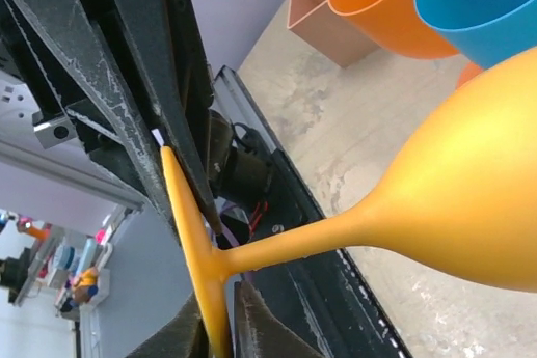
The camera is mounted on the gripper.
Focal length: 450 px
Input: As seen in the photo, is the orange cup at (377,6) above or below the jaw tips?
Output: In the photo, the orange cup at (377,6) is above the jaw tips.
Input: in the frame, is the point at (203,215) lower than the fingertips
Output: No.
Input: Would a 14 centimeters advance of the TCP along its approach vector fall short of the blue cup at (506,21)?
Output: No
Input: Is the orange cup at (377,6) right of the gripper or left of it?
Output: The answer is right.
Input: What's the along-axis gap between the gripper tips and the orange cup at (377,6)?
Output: Estimated 19.2 centimeters.
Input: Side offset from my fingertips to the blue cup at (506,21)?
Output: My estimate is 11.6 centimeters right.
